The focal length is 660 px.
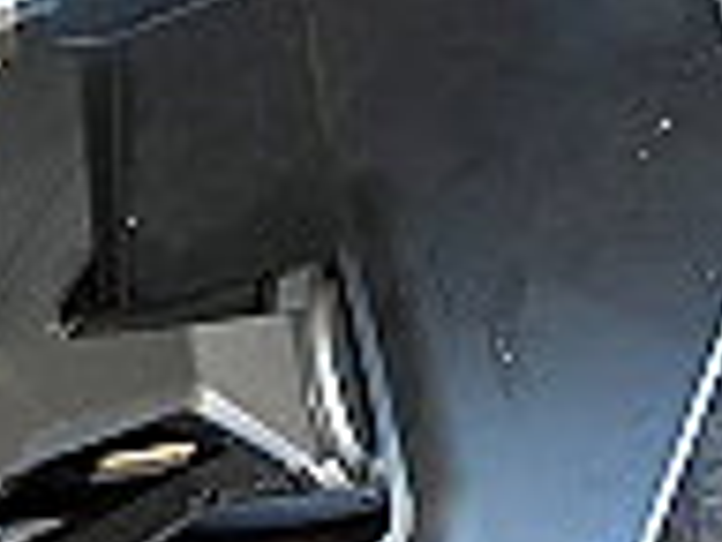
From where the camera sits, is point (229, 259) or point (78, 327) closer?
point (78, 327)

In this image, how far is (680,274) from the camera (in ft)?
1.26

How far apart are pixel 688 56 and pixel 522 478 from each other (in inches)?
10.07

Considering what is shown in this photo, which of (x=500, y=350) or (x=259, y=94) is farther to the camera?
(x=259, y=94)

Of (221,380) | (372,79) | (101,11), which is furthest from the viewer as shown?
(101,11)

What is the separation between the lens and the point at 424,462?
39.7cm

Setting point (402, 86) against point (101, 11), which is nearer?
point (402, 86)

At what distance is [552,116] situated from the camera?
1.353 ft

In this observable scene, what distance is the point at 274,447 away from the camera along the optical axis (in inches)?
11.46

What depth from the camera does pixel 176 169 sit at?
1.653 feet

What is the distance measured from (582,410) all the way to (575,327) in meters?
0.05

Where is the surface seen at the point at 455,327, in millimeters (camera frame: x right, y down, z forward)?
(55, 34, 405)

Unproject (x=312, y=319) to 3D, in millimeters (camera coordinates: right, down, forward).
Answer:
(-26, 25, 340)

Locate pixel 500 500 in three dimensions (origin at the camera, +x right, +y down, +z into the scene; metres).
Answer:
(0.077, 0.130, 0.385)

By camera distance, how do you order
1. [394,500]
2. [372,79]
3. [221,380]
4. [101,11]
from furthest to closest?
[101,11]
[372,79]
[394,500]
[221,380]

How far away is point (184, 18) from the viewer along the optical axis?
21.20 inches

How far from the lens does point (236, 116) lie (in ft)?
1.65

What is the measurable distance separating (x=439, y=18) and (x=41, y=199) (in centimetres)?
32.6

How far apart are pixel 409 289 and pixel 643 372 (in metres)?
0.13

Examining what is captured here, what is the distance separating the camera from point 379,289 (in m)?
0.42

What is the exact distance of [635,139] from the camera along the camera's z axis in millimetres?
400

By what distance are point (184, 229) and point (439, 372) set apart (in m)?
0.22

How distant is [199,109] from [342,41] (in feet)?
0.43
